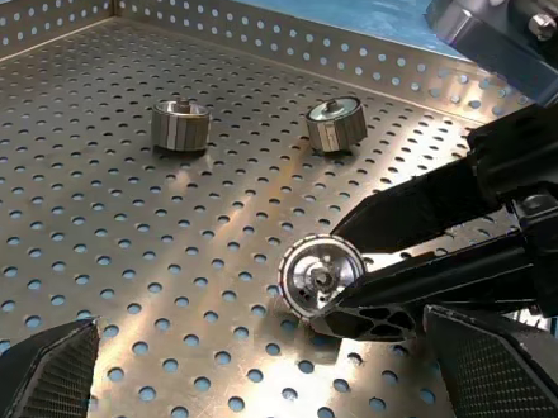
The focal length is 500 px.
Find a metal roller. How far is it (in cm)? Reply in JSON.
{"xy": [180, 123], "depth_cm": 29.5}
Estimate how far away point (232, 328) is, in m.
0.213
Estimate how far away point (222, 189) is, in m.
0.286
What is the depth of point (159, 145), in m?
0.305
